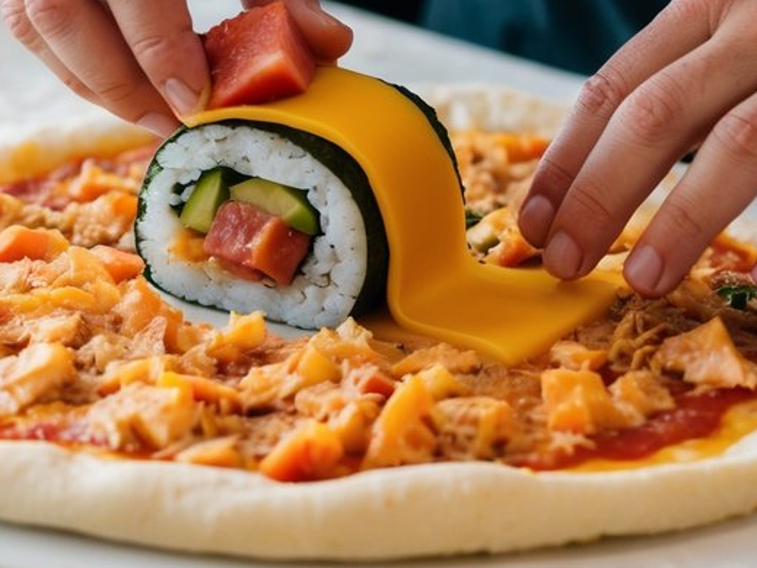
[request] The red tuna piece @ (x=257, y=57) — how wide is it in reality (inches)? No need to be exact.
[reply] 1
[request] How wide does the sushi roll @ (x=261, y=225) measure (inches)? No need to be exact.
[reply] 3
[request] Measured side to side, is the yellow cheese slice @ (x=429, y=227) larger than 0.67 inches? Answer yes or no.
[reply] Yes
